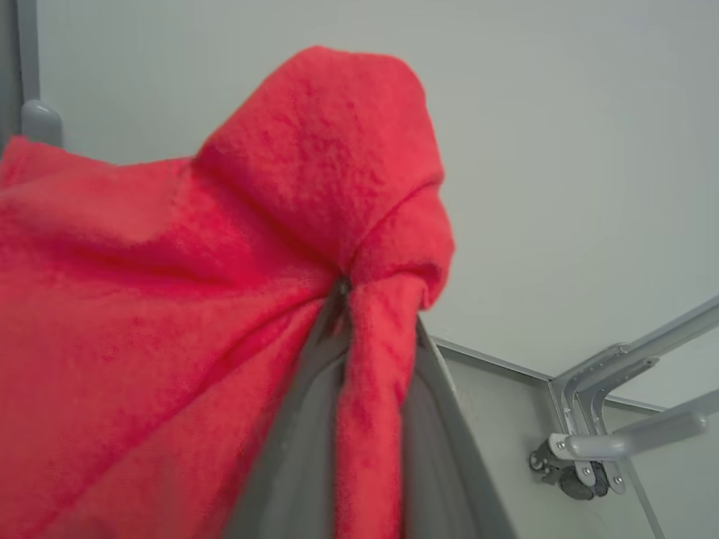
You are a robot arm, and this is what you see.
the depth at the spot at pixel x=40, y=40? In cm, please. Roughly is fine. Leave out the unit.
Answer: 38
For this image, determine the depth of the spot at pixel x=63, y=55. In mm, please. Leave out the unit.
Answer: 395
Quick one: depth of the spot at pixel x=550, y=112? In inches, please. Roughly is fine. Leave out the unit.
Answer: 17
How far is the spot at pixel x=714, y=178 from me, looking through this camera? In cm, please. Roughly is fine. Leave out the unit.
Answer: 47
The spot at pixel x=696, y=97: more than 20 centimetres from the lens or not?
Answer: Yes
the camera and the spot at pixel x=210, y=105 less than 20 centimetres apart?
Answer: No
